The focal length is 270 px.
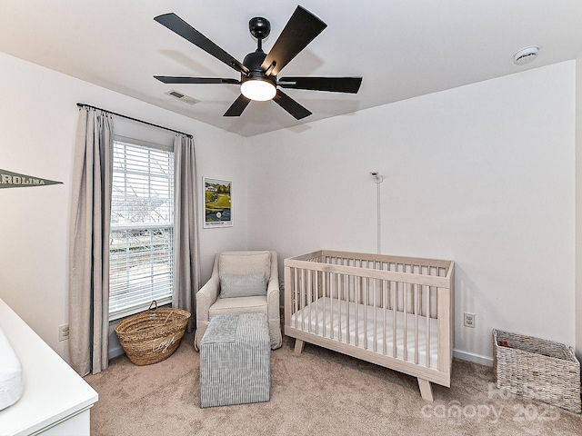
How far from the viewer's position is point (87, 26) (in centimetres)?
166

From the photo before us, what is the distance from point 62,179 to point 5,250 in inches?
25.0

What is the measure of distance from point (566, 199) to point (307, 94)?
225 cm

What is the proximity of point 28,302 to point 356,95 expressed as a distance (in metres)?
3.22

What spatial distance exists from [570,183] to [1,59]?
426 centimetres

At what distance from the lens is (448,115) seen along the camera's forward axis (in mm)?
2482

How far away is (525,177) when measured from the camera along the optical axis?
219 centimetres

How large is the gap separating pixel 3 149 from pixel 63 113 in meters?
0.49

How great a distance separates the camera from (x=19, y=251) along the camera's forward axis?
2.02 metres

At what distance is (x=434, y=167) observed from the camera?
2568mm

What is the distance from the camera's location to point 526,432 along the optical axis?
163 cm

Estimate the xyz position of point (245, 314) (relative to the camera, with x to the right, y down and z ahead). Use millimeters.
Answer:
(-380, 817, 2291)

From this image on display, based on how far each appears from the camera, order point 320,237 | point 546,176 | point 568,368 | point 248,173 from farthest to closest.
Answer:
1. point 248,173
2. point 320,237
3. point 546,176
4. point 568,368

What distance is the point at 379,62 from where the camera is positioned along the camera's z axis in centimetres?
205

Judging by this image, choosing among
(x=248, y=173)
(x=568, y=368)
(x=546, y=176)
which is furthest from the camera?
(x=248, y=173)

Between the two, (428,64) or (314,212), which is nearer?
(428,64)

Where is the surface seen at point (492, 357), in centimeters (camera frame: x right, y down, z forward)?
(172, 119, 232)

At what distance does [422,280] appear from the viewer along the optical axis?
6.24 ft

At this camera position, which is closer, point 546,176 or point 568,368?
point 568,368

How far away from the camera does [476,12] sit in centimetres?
154

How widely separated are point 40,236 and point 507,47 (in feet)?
12.1

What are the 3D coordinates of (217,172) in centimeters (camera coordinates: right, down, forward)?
(-95, -59, 351)

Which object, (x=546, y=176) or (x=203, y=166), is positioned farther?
(x=203, y=166)
